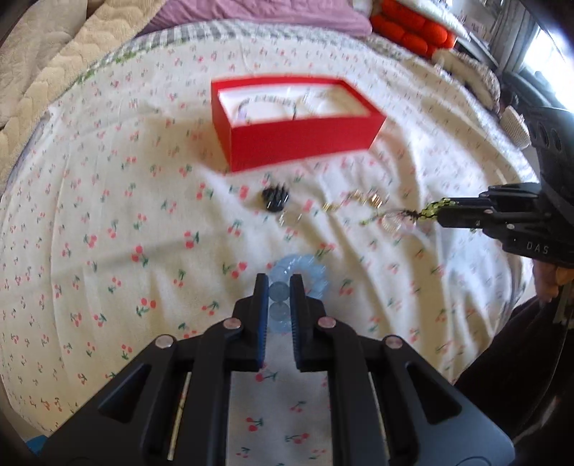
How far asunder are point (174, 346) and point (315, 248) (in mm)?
138

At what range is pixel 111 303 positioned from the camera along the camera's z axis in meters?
0.129

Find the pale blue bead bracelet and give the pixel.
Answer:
(279, 291)

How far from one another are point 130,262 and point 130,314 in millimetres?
42

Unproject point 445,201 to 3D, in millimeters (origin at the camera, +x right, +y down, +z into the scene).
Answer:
(144, -21, 149)

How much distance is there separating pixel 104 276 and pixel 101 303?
0.023 metres

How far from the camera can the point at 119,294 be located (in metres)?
0.134

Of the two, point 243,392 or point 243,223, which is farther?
point 243,223

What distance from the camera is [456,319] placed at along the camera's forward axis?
0.158m

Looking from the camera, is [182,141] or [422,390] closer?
[422,390]

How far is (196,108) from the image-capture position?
0.239m

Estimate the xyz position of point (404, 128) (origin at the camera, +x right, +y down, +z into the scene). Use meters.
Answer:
(0.194, -0.150, 0.275)

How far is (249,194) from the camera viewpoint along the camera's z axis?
0.638ft

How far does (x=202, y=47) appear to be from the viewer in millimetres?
282

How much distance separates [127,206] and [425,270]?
28.6 cm

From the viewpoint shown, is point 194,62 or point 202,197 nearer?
point 202,197

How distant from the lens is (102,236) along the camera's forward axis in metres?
0.152

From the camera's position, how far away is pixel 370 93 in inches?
12.89
